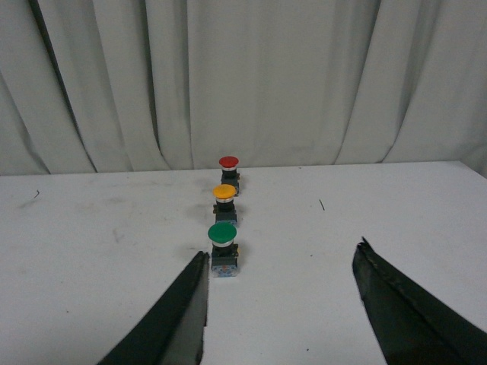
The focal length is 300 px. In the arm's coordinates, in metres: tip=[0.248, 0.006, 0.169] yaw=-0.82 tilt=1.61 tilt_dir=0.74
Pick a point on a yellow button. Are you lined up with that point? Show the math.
Yellow button: pixel (222, 192)
Spot straight below the gripper: below the image
Gap right in the image ≈ -0.045 m
Gap up in the image ≈ 0.347 m
Image right, in the arm's axes = (cos(yaw), sin(yaw)) = (cos(-0.82), sin(-0.82)) = (0.682, -0.731)
Image up, in the arm's axes = (-sin(yaw), cos(yaw)) = (0.731, 0.682)
Move = gap right * image right + gap up * image up = -0.045 * (0.682, -0.731) + 0.347 * (0.731, 0.682) = (0.223, 0.270) m
New position = tip + move = (0.248, 0.006) + (0.223, 0.270) = (0.471, 0.276) m
Distance to move = sqrt(0.223^2 + 0.270^2) = 0.350 m
Lined up (within 0.02 m)? 0.350 >= 0.02, so no
